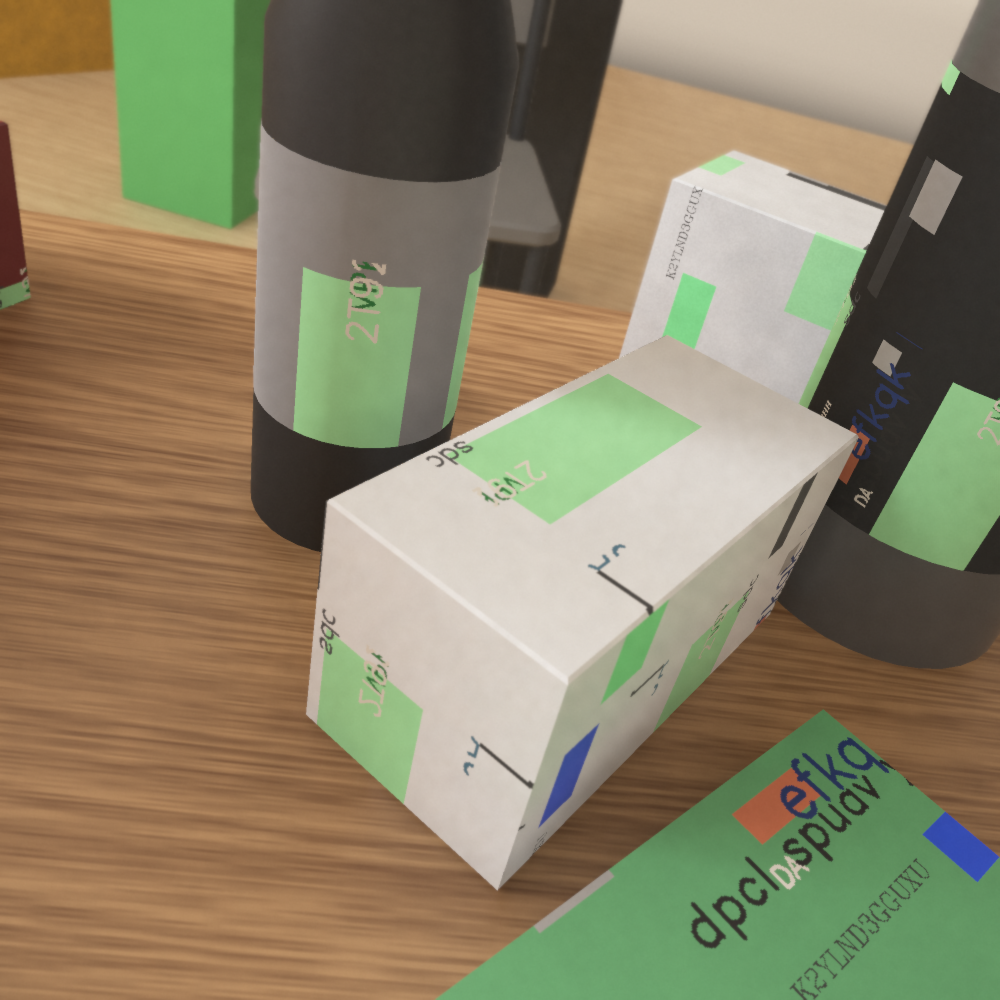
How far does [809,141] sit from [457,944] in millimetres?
4225

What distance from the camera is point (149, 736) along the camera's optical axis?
22.1cm

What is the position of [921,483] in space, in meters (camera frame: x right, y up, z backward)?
(0.114, 0.004, -0.256)

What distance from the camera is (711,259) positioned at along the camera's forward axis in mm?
356

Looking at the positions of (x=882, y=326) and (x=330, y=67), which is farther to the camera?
(x=882, y=326)

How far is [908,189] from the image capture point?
24.6 cm

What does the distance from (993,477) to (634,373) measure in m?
0.098

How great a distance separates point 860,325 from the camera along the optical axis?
0.860 ft

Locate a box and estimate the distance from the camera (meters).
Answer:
(558, 588), 0.183 meters

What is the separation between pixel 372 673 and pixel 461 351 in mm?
98

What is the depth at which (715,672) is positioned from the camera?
0.273 m

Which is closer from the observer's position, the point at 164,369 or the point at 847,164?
the point at 164,369

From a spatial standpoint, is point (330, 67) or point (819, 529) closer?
point (330, 67)

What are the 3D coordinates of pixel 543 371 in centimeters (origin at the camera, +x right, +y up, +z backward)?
(1.8, 5.4, -39.3)

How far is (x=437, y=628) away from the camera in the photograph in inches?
7.24

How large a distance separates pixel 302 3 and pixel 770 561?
6.87 inches

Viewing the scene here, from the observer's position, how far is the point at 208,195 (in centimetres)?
218.6

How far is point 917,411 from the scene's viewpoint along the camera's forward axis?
9.79 inches
